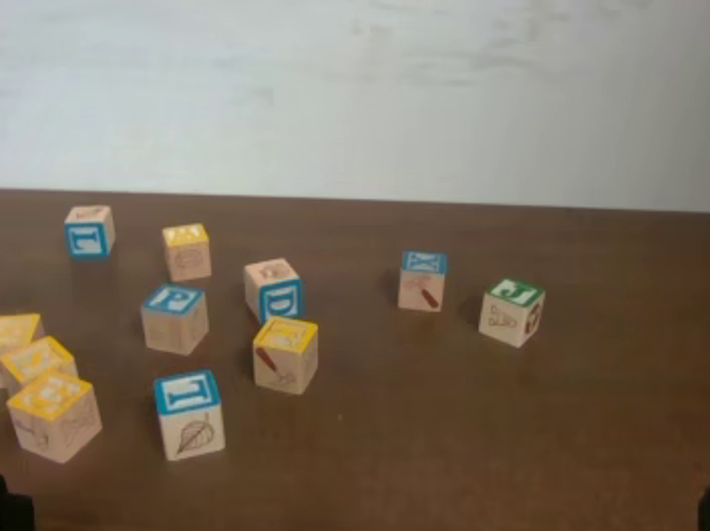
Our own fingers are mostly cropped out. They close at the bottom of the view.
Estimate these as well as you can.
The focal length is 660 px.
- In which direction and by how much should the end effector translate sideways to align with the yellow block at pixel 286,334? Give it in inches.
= 1.1 left
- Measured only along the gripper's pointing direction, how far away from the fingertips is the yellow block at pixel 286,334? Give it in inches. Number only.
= 10.0
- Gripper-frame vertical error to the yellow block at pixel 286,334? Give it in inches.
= 4.6 down
